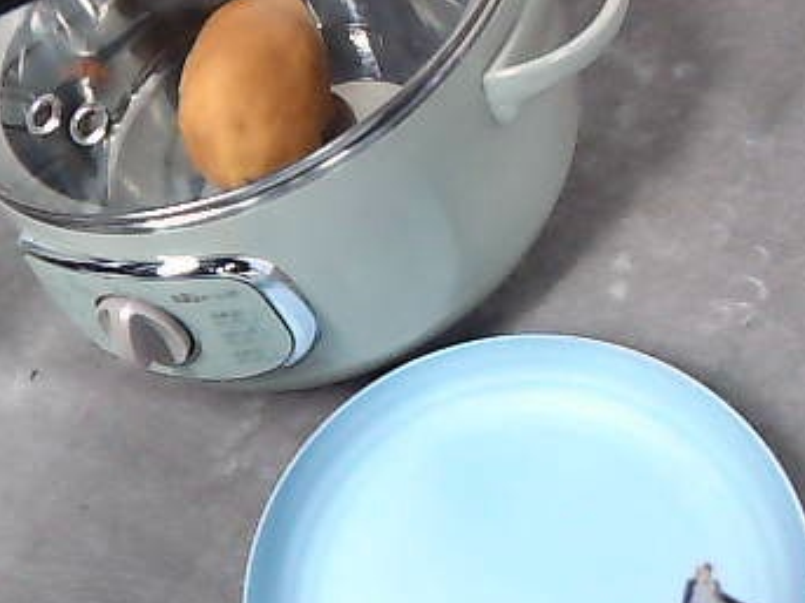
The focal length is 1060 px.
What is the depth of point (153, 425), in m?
0.491
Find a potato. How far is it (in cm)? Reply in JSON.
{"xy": [256, 85], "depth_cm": 42.5}
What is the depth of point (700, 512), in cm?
38.2
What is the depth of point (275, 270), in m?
0.373
